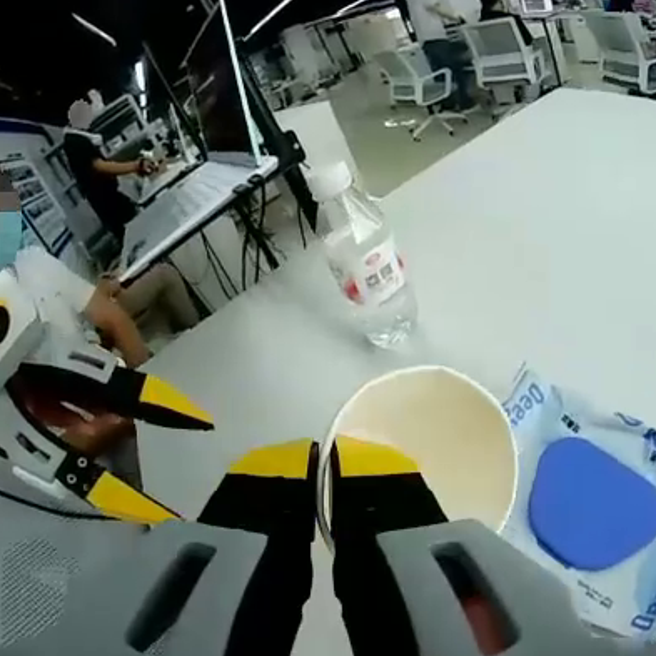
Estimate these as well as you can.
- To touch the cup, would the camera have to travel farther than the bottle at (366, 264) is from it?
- No
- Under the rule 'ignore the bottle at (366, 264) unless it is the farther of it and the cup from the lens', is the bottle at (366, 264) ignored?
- No
